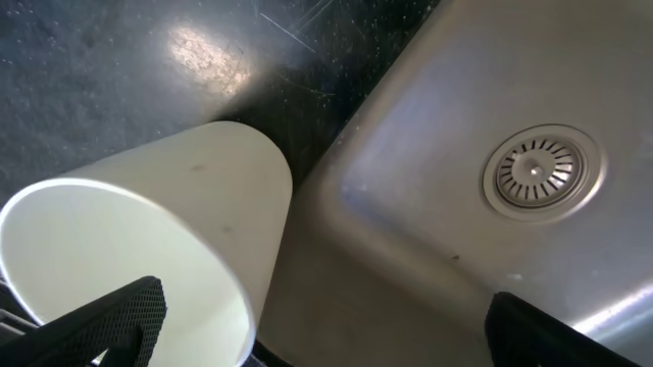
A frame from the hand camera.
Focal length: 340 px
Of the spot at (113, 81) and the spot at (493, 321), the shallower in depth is the spot at (493, 321).
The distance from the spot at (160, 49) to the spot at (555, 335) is 7 inches.
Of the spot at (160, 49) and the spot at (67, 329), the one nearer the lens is the spot at (67, 329).
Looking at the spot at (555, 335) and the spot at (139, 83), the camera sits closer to the spot at (555, 335).
